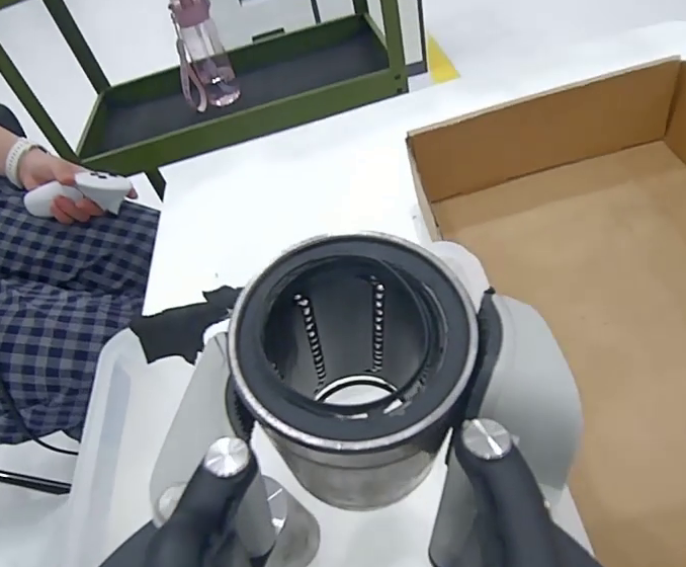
lens-to-point (119, 15) distance (meters) ... 3.32
lens-to-point (652, 311) distance (meters) ... 0.29
lens-to-point (499, 270) distance (meters) ... 0.34
lens-to-tray at (106, 414) distance (meters) ... 0.24
lens-to-point (579, 296) distance (meters) ... 0.31
lens-to-point (409, 34) distance (meters) ... 1.89
point (255, 16) depth from viewpoint (meters) ... 1.82
